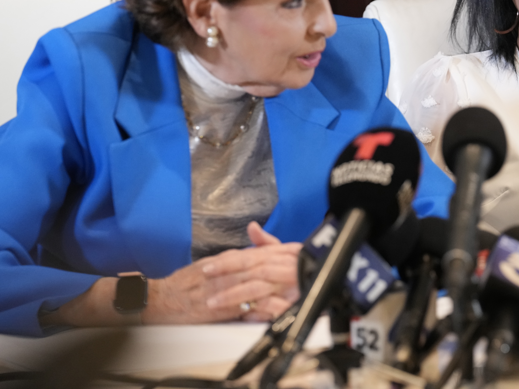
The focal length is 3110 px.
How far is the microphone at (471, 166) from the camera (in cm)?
259.5
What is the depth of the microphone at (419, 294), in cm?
288.1
